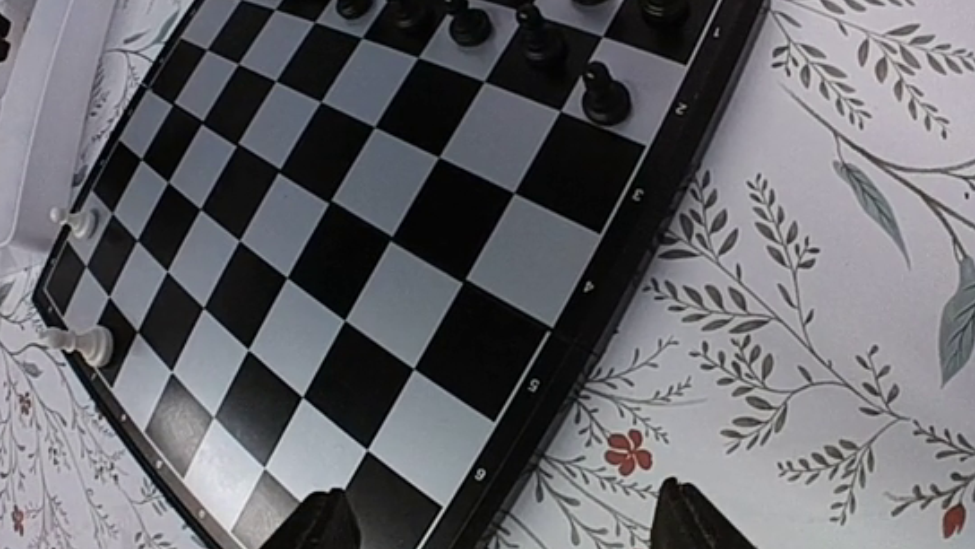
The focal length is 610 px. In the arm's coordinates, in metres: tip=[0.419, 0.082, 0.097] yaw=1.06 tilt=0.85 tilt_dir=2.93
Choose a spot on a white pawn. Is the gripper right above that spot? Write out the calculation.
White pawn: pixel (92, 345)
Going straight down, the gripper lands at: (594, 475)
Offset right in the image ≈ -0.216 m
Offset up in the image ≈ 0.042 m
Image right, in the arm's axes = (cos(yaw), sin(yaw)) = (cos(1.06), sin(1.06)) = (0.489, 0.872)
Image up, in the arm's axes = (-sin(yaw), cos(yaw)) = (-0.872, 0.489)
Move = offset right × image right + offset up × image up = -0.216 × (0.489, 0.872) + 0.042 × (-0.872, 0.489) = (-0.142, -0.168) m
New position = tip + move = (0.419, 0.082) + (-0.142, -0.168) = (0.277, -0.086) m
Length of the move = √((-0.142)² + (-0.168)²) = 0.220 m
Lined up (within 0.02 m)? 0.220 ≥ 0.02, so no
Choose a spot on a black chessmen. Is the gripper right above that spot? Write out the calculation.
Black chessmen: pixel (472, 26)
Going straight down, the gripper lands at: (594, 475)
Offset right in the image ≈ -0.029 m
Offset up in the image ≈ 0.154 m
Image right, in the arm's axes = (cos(yaw), sin(yaw)) = (cos(1.06), sin(1.06)) = (0.489, 0.872)
Image up, in the arm's axes = (-sin(yaw), cos(yaw)) = (-0.872, 0.489)
Move = offset right × image right + offset up × image up = -0.029 × (0.489, 0.872) + 0.154 × (-0.872, 0.489) = (-0.148, 0.050) m
New position = tip + move = (0.419, 0.082) + (-0.148, 0.050) = (0.271, 0.132) m
Length of the move = √((-0.148)² + 0.050²) = 0.156 m
Lined up (within 0.02 m)? 0.156 ≥ 0.02, so no
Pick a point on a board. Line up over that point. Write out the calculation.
Board: pixel (364, 259)
Going straight down, the gripper lands at: (594, 475)
Offset right in the image ≈ -0.072 m
Offset up in the image ≈ 0.073 m
Image right, in the arm's axes = (cos(yaw), sin(yaw)) = (cos(1.06), sin(1.06)) = (0.489, 0.872)
Image up, in the arm's axes = (-sin(yaw), cos(yaw)) = (-0.872, 0.489)
Move = offset right × image right + offset up × image up = -0.072 × (0.489, 0.872) + 0.073 × (-0.872, 0.489) = (-0.099, -0.027) m
New position = tip + move = (0.419, 0.082) + (-0.099, -0.027) = (0.320, 0.055) m
Length of the move = √((-0.099)² + (-0.027)²) = 0.103 m
Lined up before moving (within 0.02 m)? 0.103 ≥ 0.02, so no
